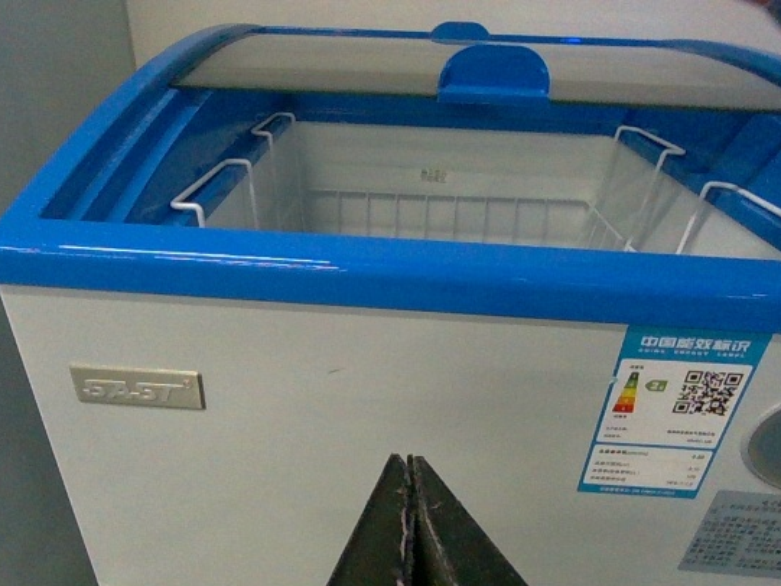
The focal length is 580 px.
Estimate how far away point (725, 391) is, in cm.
27.0
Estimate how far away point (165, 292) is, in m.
0.26
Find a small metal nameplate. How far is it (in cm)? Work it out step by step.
Pixel: (137, 387)
Endpoints: (75, 384), (203, 391)
Size in the image = sqrt((203 - 75)^2 + (391 - 384)^2) = 128 px
Physical size: about 6.8 cm
Depth = focal length * physical size / size in the image = 580 * 6.8 / 128 = 30.8 cm
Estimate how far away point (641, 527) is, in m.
0.32
